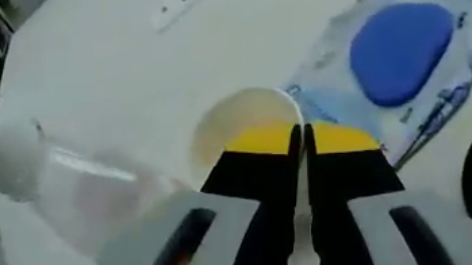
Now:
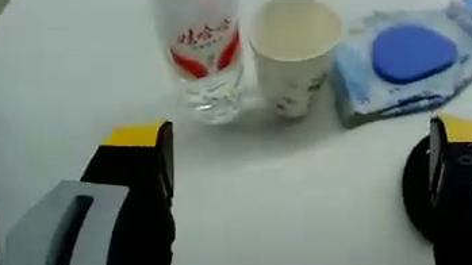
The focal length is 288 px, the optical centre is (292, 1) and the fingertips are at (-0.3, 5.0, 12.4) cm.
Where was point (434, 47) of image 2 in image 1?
[422, 25]
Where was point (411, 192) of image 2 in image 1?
out of view
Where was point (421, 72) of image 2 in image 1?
[424, 69]
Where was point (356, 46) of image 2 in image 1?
[335, 81]
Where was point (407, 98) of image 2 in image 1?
[427, 115]
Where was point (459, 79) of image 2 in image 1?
[469, 51]
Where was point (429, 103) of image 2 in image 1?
[452, 105]
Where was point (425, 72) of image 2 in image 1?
[428, 66]
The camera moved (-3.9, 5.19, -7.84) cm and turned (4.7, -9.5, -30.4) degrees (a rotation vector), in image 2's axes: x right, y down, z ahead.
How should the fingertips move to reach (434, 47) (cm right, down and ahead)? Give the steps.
Match in image 1: (422, 25)
Lens distortion: large, but it mostly cancels out here
Without the rotation = (422, 25) rotated by (-4.7, 9.5, 30.4) degrees = (445, 134)
Parallax in y = 134 - 47 = 87 px
Pixels from centre = 134 - 1 = 133 px
Depth = (focal length × move down - pixels from centre × move ahead) / parallax = (288 × 5.19 - 133 × (-7.84)) / 87 = (1494.72 - (-1042.72)) / 87 = 2537.44 / 87 = 29.2 cm
Right of the camera ≈ 15.9 cm
Down from the camera ≈ 5.1 cm
From the fingertips = (right, down, depth) - fingertips = (15.9, 5.1, 29.2) - (-0.3, 5.0, 12.4) = (16.2, 0.1, 16.8) cm
Between the fingers? no
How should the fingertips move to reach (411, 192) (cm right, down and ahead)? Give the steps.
Match in image 1: out of view, so can't triangulate
Estimated depth ≈ 15.9 cm
Right of the camera ≈ 8.5 cm
Down from the camera ≈ 13.6 cm
From the fingertips = (right, down, depth) - fingertips = (8.5, 13.6, 15.9) - (-0.3, 5.0, 12.4) = (8.8, 8.6, 3.5) cm
Between the fingers? no
